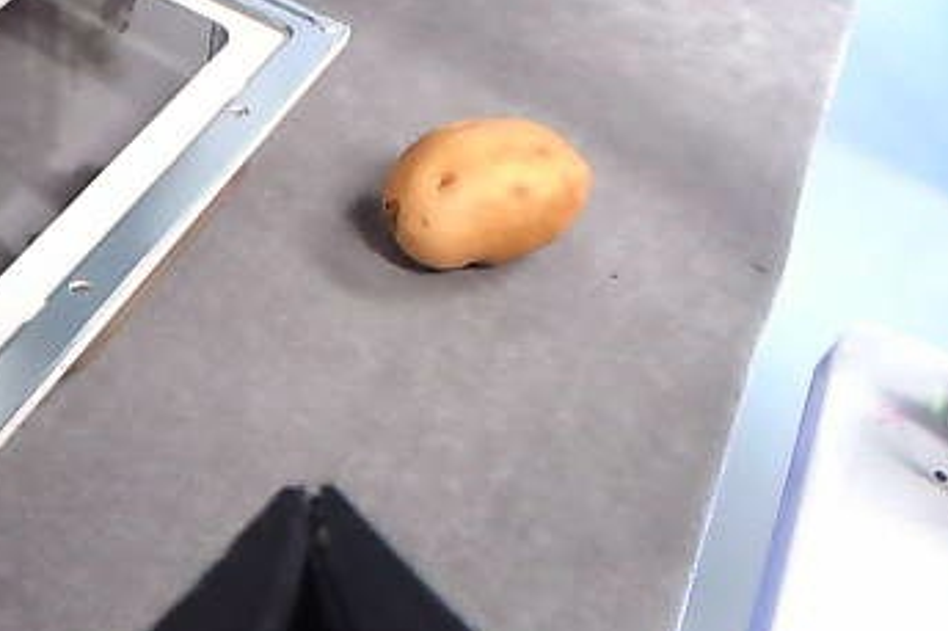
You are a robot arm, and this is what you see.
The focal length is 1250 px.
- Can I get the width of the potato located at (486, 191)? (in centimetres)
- 6.1 centimetres
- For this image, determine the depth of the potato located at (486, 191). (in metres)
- 0.517 metres
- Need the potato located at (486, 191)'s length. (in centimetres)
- 9.2 centimetres
